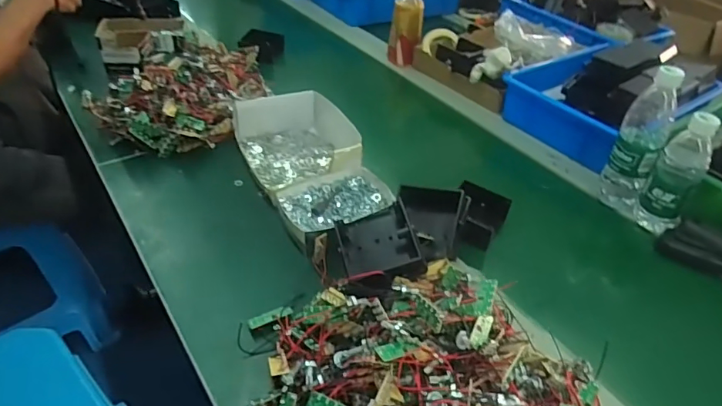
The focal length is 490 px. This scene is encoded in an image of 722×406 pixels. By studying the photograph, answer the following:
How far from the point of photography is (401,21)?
109.0cm

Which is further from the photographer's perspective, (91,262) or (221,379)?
(91,262)

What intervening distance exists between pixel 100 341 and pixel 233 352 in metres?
1.046

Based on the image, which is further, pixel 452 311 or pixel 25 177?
pixel 25 177

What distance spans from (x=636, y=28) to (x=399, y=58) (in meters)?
0.644

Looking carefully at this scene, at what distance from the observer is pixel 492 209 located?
73.5 centimetres

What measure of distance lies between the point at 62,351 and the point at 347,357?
0.584 m

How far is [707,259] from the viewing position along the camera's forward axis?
0.649 metres

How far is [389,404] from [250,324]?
0.617 ft

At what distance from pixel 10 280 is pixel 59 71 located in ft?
2.593

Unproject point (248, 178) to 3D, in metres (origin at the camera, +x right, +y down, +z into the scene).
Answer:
(-0.173, -0.039, 0.769)

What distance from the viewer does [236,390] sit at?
514mm

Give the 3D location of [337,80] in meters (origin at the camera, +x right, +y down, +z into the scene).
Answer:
(-0.070, -0.384, 1.518)

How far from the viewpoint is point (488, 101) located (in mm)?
1001

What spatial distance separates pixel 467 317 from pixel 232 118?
0.542 metres

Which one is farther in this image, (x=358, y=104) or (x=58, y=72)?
(x=358, y=104)

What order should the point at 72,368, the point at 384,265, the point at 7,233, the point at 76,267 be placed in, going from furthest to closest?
the point at 76,267 → the point at 7,233 → the point at 72,368 → the point at 384,265

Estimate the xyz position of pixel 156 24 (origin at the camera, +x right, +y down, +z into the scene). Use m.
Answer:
(-0.480, -0.423, 1.171)

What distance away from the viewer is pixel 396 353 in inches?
17.82

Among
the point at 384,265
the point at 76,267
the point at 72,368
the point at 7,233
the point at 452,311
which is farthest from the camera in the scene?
the point at 76,267

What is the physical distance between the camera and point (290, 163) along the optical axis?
0.799 metres

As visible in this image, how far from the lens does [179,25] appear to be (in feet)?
3.895

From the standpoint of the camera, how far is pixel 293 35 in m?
1.617
